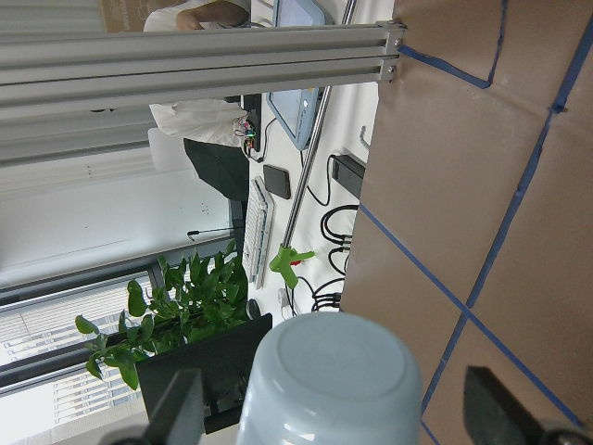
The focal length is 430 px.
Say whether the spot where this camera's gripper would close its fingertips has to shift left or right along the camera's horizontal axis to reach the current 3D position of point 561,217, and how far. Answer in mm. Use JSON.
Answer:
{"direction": "right", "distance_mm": 221}

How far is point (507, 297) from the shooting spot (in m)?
0.455

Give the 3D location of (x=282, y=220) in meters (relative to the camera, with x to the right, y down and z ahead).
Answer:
(-0.046, -0.007, 1.205)

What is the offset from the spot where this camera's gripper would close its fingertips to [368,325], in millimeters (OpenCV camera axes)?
(20, -11, 35)

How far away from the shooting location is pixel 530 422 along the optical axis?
4.37 inches

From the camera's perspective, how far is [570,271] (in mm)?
384

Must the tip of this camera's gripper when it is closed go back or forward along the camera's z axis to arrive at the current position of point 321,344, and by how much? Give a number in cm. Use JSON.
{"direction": "forward", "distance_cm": 2.6}

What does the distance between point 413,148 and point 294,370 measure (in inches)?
16.52

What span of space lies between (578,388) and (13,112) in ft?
1.863

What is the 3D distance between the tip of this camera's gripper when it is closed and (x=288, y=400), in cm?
1.9

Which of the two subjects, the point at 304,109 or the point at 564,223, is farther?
the point at 304,109

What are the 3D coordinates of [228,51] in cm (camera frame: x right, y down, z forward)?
(-7.0, -17.0, 42.8)

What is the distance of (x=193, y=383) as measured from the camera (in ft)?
0.440

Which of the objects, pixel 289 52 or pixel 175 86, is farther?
pixel 289 52

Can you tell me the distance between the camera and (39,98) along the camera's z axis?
0.374 meters

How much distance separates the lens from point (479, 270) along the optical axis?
482 mm

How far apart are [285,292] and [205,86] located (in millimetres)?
928

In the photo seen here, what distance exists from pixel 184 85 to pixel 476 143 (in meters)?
0.302

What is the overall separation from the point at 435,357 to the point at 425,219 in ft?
0.641

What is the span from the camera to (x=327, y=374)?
17.2cm

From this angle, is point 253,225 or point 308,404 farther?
point 253,225

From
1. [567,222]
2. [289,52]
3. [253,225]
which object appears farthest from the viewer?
[253,225]

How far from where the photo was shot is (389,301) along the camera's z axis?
66.3cm

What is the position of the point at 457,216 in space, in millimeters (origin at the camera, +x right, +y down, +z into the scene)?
(182, -7, 495)

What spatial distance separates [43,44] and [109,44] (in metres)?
0.052

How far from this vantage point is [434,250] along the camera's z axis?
545 millimetres

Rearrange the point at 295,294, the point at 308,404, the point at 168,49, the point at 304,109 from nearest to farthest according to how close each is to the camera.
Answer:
the point at 308,404
the point at 168,49
the point at 304,109
the point at 295,294
